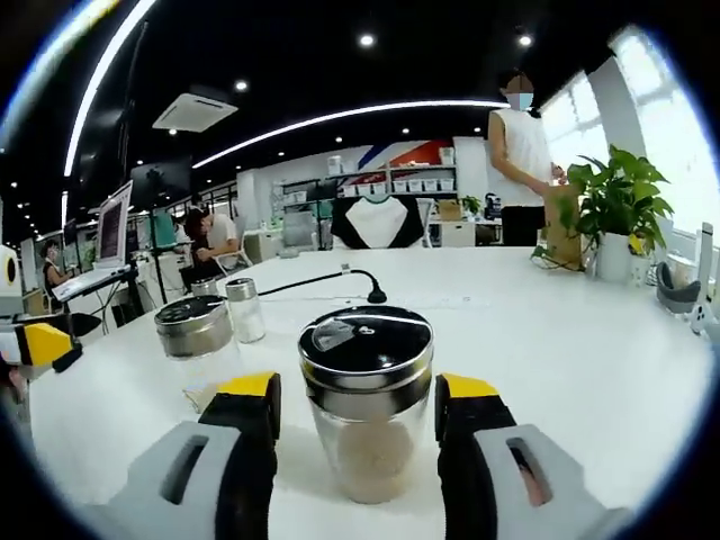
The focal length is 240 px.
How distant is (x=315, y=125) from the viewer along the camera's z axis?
428.4 cm

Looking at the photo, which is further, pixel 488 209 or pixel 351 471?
pixel 488 209

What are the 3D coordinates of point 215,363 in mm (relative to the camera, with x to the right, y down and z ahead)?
(-85, 56, 116)

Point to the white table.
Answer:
[585, 339]

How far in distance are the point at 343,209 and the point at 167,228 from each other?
4.324ft

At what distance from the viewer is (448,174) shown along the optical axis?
4388 millimetres

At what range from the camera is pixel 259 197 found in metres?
5.482

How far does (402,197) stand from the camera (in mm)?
1209

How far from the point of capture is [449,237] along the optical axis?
252.1cm

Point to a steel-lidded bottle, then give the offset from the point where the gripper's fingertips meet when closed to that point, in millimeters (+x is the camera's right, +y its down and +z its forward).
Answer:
(365, 405), offset (-9, -11, -58)

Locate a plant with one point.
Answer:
(618, 213)

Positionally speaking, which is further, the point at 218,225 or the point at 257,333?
the point at 218,225

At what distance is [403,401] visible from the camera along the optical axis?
0.072 m

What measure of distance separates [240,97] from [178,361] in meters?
3.410

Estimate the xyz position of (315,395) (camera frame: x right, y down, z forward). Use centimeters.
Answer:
(-1.5, 4.4, 7.5)

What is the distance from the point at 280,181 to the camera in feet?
17.709

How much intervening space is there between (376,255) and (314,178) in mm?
5025

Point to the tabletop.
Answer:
(563, 326)

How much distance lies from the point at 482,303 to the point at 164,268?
222.9 centimetres

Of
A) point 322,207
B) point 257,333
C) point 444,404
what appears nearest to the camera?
point 444,404

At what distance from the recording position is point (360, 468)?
0.081 m
